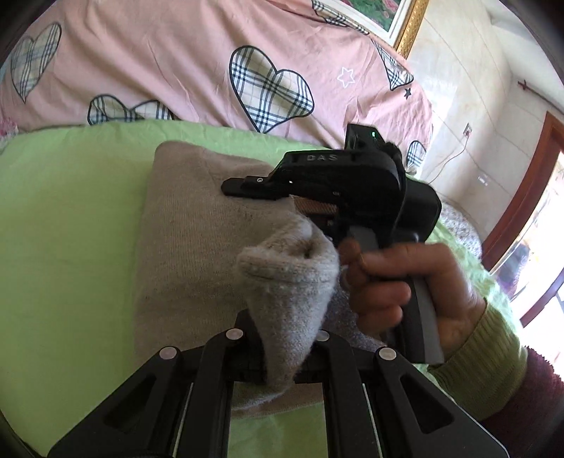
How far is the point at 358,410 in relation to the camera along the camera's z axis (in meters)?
0.042

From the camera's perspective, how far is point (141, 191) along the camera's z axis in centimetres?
23.6

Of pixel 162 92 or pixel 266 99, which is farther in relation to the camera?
pixel 266 99

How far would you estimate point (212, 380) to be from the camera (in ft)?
0.181

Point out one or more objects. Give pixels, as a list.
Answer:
- small beige knit garment (183,226)
- green sheet (71,218)

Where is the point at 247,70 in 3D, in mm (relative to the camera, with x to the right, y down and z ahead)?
(-59, -327, 334)

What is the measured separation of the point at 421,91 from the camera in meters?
0.504

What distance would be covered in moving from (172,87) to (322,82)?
33.0 cm

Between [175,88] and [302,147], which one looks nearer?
[175,88]

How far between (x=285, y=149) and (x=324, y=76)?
8.31 inches

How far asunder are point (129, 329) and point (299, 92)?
1.577ft

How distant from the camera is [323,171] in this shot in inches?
5.32

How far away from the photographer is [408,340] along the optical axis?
0.095 metres

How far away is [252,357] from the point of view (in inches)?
2.97

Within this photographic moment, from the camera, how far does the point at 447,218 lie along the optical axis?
1107 mm

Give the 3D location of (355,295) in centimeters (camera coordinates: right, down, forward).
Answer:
(4.8, 3.6, 12.4)

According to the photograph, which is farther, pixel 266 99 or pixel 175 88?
pixel 266 99

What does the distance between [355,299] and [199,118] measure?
433 millimetres
